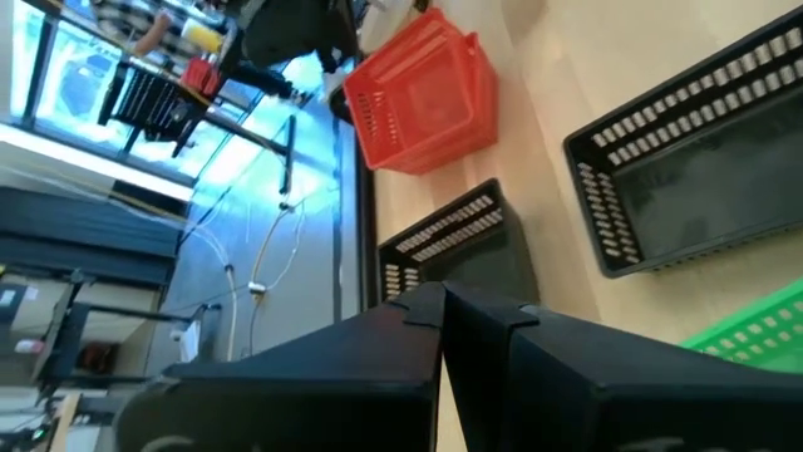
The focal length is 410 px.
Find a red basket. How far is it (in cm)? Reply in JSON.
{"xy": [422, 94], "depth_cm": 50.7}
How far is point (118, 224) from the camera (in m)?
4.642
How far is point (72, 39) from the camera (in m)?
3.943
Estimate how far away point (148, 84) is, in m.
2.394
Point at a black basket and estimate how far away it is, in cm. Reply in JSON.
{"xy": [686, 161], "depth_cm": 28.1}
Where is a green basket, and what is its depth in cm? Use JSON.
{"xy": [754, 339], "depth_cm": 19.4}
